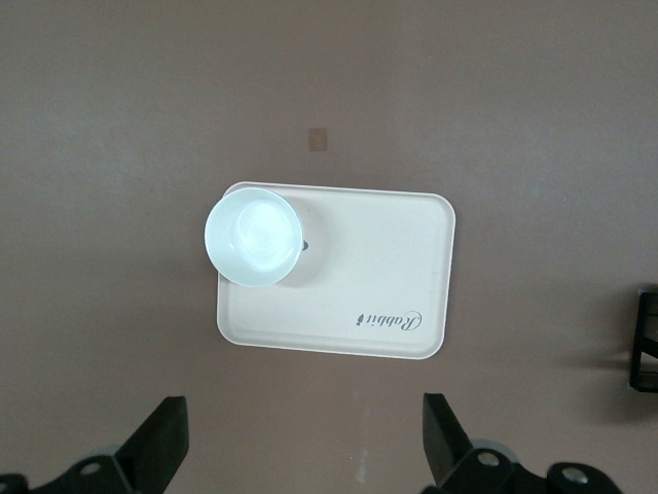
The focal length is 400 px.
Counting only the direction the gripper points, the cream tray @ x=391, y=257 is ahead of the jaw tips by 36.4 cm.
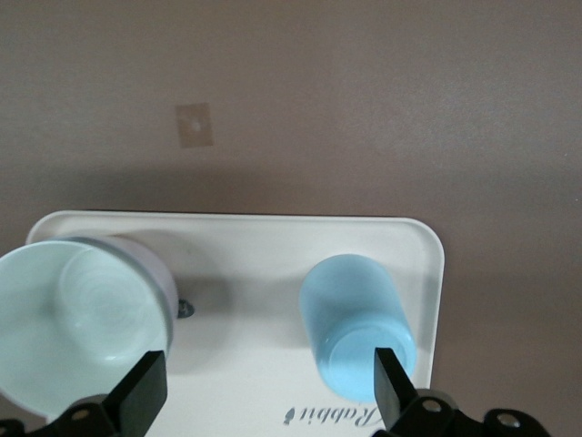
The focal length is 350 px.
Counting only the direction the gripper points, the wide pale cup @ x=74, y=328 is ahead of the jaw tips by 9.0 cm.
